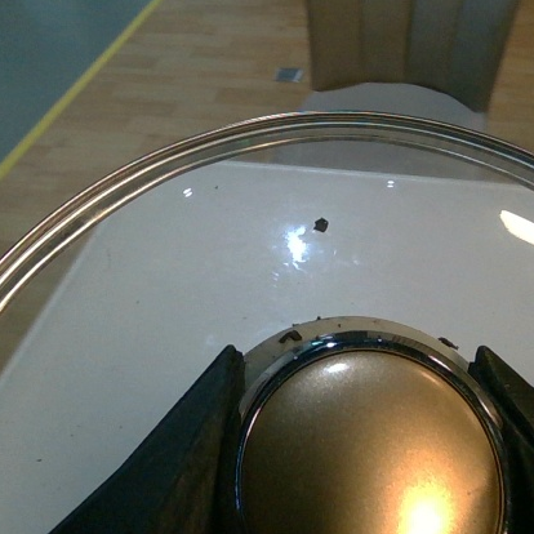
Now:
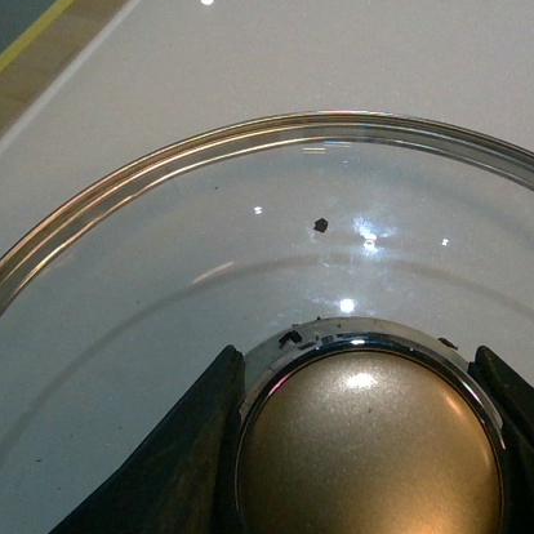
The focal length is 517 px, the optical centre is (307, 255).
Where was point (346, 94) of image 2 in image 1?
hidden
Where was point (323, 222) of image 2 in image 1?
moved
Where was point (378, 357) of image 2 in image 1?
moved
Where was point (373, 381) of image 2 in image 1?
moved
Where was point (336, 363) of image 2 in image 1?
moved
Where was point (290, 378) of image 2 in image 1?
moved
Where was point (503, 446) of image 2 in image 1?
on the gripper
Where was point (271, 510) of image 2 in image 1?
on the gripper
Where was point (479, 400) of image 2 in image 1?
on the gripper
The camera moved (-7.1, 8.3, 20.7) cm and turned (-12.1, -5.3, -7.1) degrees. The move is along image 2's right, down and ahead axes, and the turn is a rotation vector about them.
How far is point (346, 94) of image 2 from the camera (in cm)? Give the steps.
Same point in image 1: hidden, so can't triangulate
Depth ~ 25.2 cm
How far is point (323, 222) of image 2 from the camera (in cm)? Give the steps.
Same point in image 1: it moved, so can't triangulate
Depth ~ 19.0 cm
